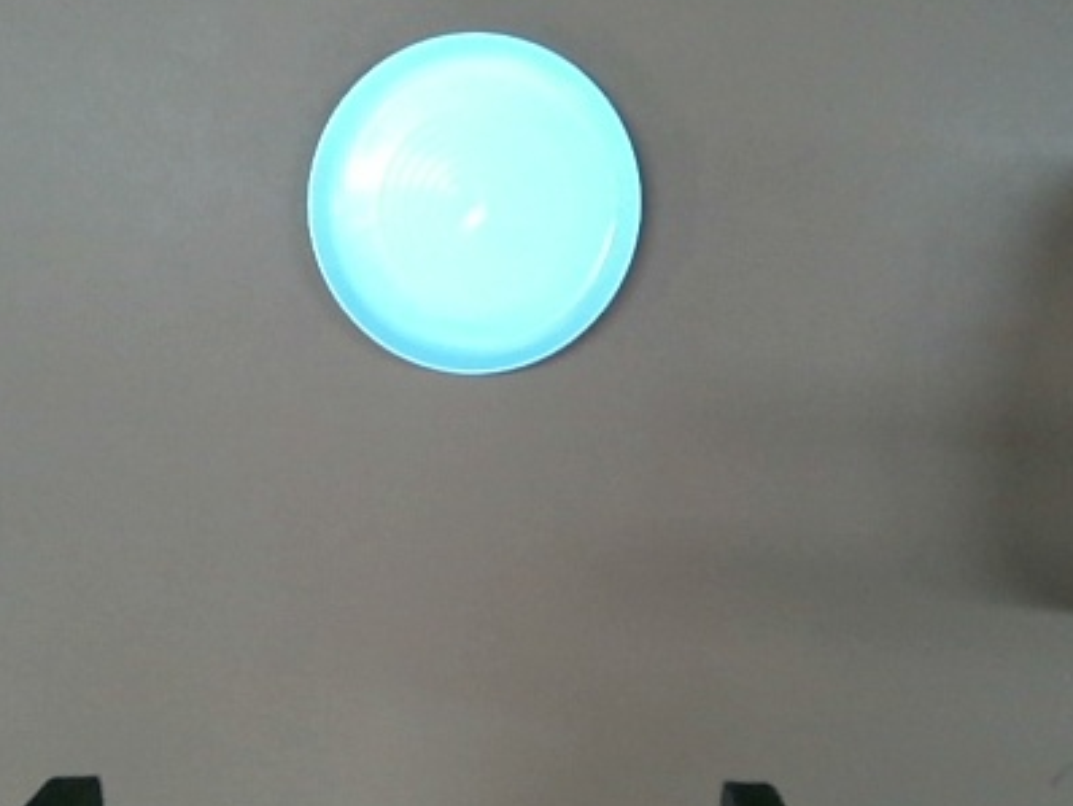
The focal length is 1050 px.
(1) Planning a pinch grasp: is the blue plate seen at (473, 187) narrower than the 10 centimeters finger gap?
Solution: Nope.
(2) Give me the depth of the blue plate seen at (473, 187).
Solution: 0.591 meters.
